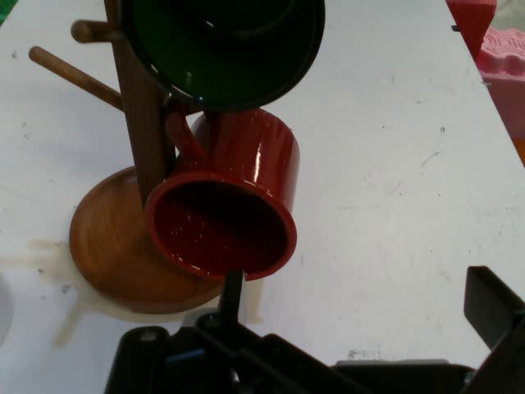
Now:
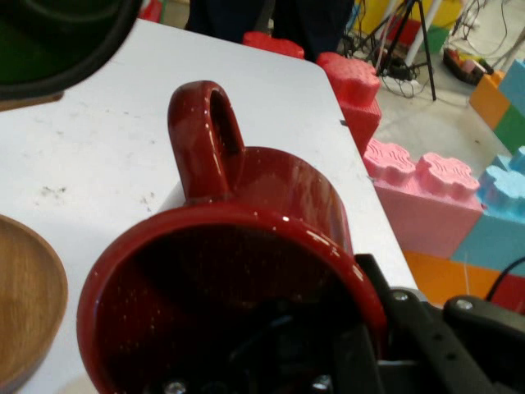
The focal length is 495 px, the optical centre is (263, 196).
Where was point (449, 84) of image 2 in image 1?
out of view
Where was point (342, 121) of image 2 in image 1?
[454, 27]
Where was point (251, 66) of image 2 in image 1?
out of view
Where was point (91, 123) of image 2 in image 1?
hidden
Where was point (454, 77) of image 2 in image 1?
out of view
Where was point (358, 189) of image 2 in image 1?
[472, 96]
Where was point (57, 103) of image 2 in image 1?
hidden
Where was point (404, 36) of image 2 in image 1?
out of view
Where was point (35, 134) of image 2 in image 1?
hidden
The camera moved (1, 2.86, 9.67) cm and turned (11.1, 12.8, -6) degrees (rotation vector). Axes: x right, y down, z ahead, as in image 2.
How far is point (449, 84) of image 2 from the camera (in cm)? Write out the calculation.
Match in image 1: out of view, so can't triangulate
Depth by eye ≈ 308.2 cm
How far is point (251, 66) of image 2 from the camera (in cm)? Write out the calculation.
Match in image 1: out of view, so can't triangulate
Depth by eye ≈ 72.2 cm
